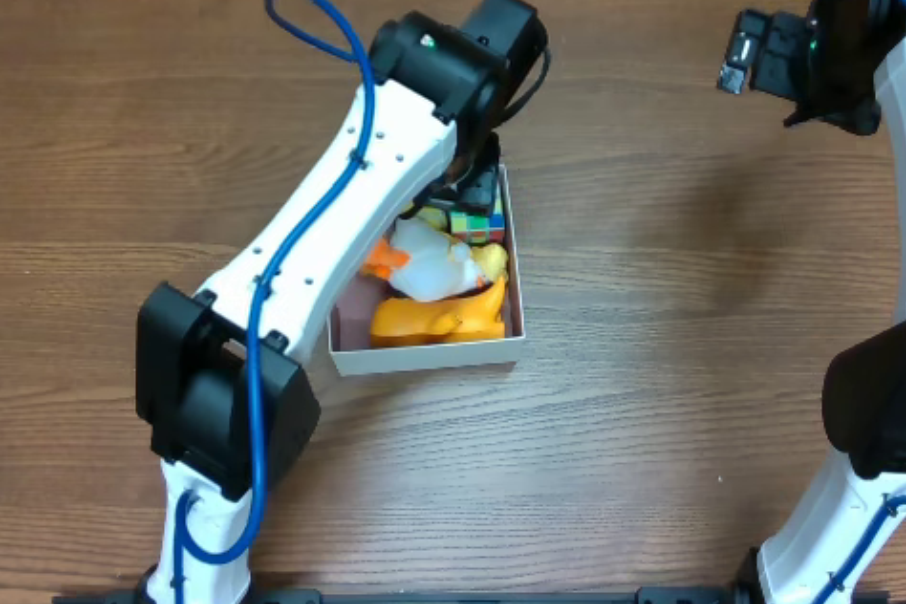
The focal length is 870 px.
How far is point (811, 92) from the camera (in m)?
0.696
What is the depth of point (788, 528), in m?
0.672
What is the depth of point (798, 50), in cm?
69.4
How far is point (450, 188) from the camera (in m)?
0.705
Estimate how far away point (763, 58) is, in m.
0.705
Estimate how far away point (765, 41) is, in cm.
70.7
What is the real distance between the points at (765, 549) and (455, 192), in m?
0.381
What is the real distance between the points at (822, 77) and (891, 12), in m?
0.128
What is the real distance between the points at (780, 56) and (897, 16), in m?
0.178
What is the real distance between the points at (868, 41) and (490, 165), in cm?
29.5
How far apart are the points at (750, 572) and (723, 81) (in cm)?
41.1
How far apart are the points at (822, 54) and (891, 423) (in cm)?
30.2
